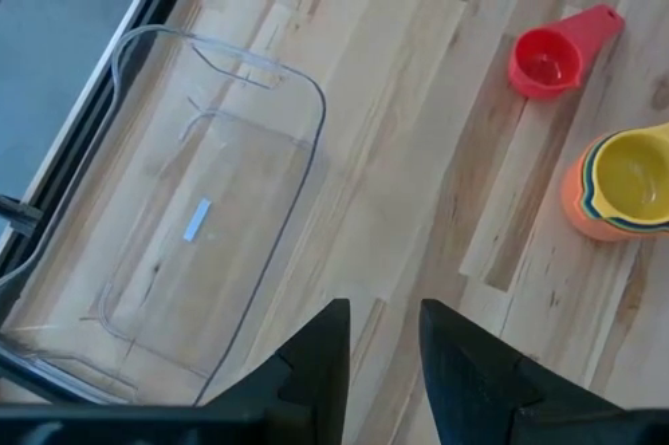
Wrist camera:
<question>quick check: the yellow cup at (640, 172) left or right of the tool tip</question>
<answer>right</answer>
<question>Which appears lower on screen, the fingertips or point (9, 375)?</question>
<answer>point (9, 375)</answer>
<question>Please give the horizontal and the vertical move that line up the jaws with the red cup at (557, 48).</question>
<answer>right: 17.4 centimeters / up: 8.9 centimeters</answer>
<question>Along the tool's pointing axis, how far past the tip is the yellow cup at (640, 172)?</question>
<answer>23.8 centimeters</answer>
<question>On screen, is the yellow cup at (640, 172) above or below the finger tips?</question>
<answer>above</answer>
